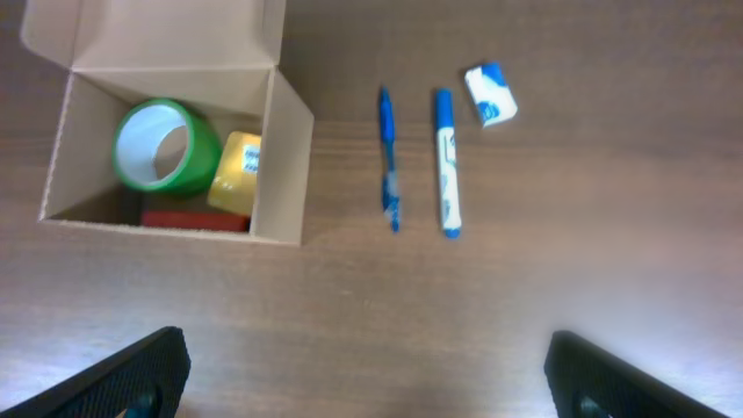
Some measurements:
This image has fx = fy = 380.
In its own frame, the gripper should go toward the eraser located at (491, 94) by 4.4 in right and 0.9 in up.
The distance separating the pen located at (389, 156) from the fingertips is 11.1 in.
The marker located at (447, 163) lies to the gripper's right.
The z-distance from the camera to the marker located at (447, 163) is 13.6 in.
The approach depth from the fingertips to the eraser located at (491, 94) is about 11.4 in.
